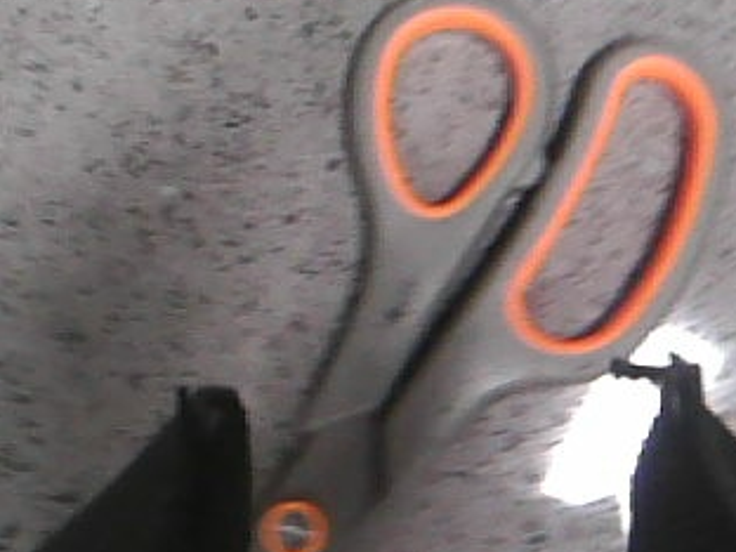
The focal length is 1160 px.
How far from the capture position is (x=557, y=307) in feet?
0.769

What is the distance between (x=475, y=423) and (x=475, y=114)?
0.062 meters

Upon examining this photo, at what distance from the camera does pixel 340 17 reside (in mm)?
239

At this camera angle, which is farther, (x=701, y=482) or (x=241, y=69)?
(x=241, y=69)

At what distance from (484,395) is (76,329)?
0.080 meters

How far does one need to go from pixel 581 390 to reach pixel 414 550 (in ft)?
0.146

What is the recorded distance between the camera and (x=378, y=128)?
9.11 inches

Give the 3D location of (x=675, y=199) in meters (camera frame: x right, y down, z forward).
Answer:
(0.063, -0.015, 0.235)

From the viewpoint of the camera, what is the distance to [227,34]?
0.238 metres

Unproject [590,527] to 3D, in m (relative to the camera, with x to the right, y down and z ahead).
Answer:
(0.043, 0.048, 0.230)

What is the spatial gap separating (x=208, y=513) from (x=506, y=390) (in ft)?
0.451

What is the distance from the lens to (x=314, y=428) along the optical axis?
0.225 meters

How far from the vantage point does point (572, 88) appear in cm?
23.9

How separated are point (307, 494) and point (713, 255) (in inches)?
3.68

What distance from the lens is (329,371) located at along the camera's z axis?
22.7 centimetres

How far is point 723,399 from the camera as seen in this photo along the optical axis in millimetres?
232

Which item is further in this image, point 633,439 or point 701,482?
point 633,439

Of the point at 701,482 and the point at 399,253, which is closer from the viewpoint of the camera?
the point at 701,482

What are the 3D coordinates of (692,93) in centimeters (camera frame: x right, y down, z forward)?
(6.6, -3.7, 23.2)

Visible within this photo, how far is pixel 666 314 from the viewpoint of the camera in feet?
0.756

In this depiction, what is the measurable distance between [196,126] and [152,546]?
0.521 ft
